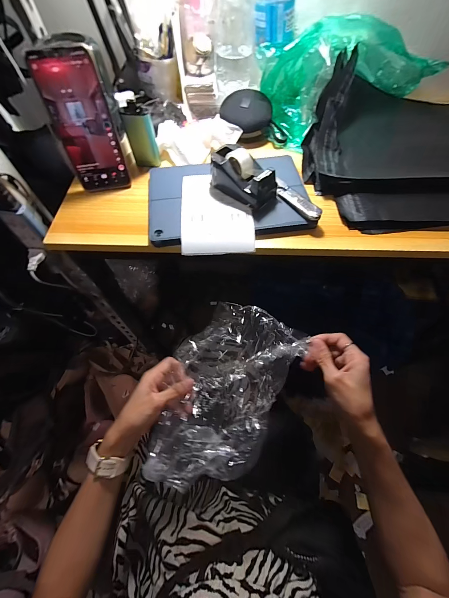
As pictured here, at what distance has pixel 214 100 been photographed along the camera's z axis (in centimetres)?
47.8

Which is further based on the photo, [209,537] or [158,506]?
[158,506]

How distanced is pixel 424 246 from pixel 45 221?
1.865 feet

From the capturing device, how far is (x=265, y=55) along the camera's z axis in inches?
15.69

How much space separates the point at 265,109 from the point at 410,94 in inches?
11.89

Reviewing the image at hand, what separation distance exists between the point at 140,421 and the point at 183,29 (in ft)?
2.01

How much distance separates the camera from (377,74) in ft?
1.56

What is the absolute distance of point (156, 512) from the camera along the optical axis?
1.414ft

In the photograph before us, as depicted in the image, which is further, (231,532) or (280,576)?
(231,532)

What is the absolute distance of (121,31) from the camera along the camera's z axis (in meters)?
0.39

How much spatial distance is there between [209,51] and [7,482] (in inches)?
40.89

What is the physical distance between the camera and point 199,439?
34.3 cm

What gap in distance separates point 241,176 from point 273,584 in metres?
0.56

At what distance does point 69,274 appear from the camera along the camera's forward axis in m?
0.51

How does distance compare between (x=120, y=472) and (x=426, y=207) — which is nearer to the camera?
(x=120, y=472)

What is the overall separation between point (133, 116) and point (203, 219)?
200mm

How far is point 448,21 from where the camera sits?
16.49 inches

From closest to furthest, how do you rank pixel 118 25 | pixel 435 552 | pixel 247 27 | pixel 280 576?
pixel 435 552 < pixel 280 576 < pixel 118 25 < pixel 247 27

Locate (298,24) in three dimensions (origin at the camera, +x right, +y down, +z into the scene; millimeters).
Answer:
(125, -464, 429)

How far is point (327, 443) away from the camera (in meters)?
0.80

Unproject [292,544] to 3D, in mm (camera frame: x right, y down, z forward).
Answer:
(102, 369, 381)

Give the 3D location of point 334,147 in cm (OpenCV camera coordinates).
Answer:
(18.2, -25.1, 41.8)

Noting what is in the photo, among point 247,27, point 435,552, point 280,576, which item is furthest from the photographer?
point 247,27
